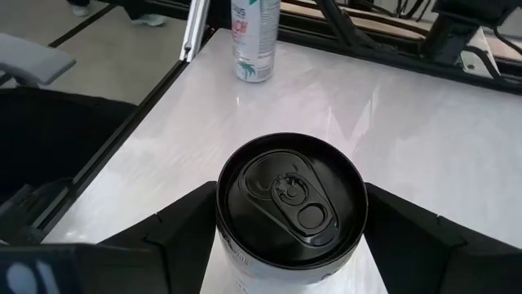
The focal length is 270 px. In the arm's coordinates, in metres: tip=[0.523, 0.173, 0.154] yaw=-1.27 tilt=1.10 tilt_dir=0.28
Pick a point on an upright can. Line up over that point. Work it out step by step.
Upright can: at (290, 200)
Spot straight below the gripper: (289, 193)
Offset right in the image ~ -0.001 m
Offset up in the image ~ -0.009 m
Image right, in the arm's axes = (cos(yaw), sin(yaw)) = (cos(-1.27), sin(-1.27)) = (0.296, -0.955)
Image up, in the arm's axes = (-sin(yaw), cos(yaw)) = (0.955, 0.296)
Move = offset right * image right + offset up * image up = -0.001 * (0.296, -0.955) + (-0.009) * (0.955, 0.296) = (-0.009, -0.002) m
Target = tip + move = (0.523, 0.173) + (-0.009, -0.002) = (0.514, 0.171) m
Distance to move = sqrt((-0.009)**2 + (-0.002)**2) = 0.009 m
Lined up to begin with (within 0.02 m)? 0.009 < 0.02, so yes
